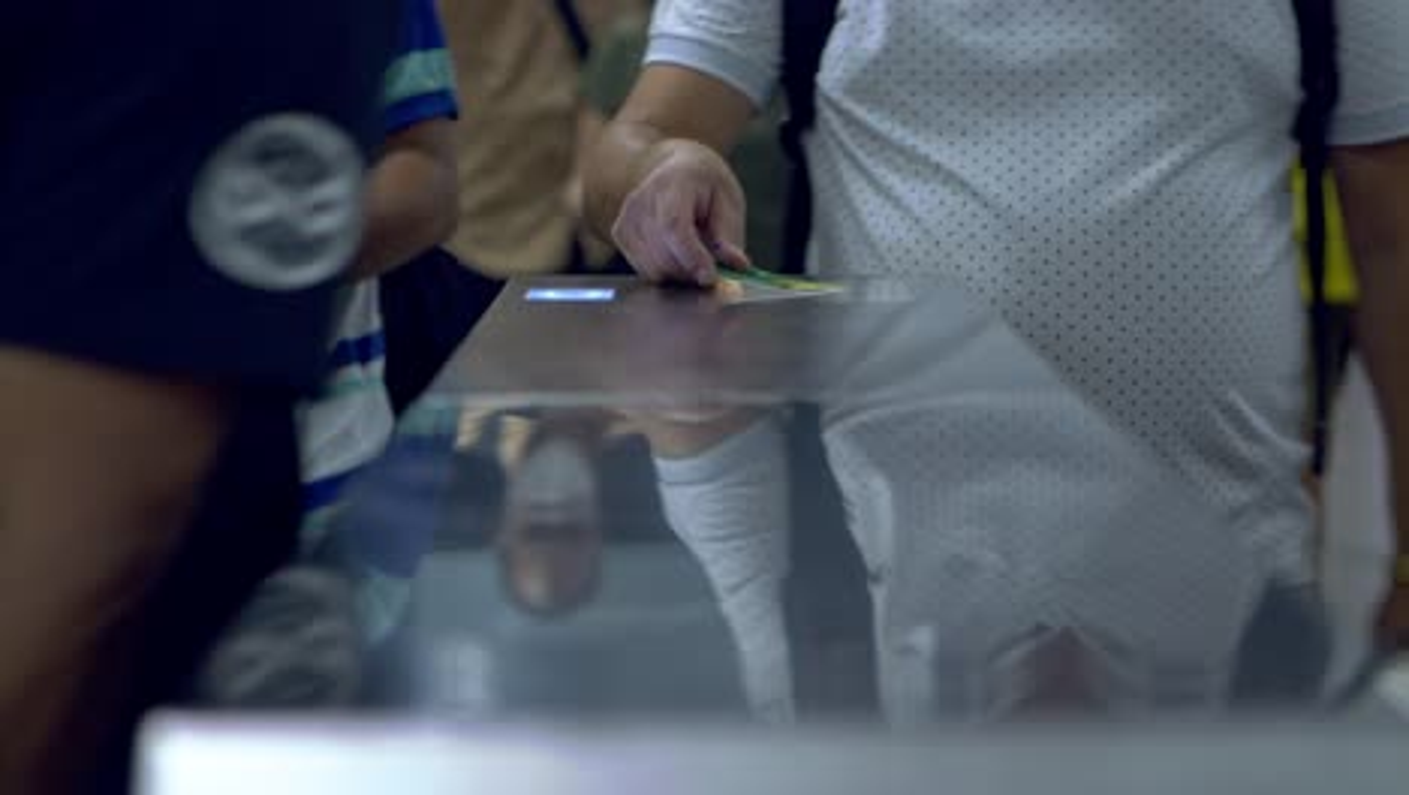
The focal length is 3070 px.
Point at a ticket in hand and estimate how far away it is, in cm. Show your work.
Pixel: (769, 287)
Edges: (718, 284), (841, 290)
Size in pixels = √((841 − 718)² + (290 − 284)²) = 123 px
True size ≈ 10.5 cm
Depth = focal length × true size ÷ size in pixels = 3070 × 10.5 ÷ 123 = 262.1 cm
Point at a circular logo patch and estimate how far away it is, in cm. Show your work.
Pixel: (281, 203)
Edges: (221, 272), (341, 130)
Size in pixels = √((341 − 221)² + (272 − 130)²) = 186 px
True size ≈ 10.3 cm
Depth = focal length × true size ÷ size in pixels = 3070 × 10.3 ÷ 186 = 170.0 cm
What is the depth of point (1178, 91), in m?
2.894
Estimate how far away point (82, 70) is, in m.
1.684
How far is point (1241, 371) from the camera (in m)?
2.915
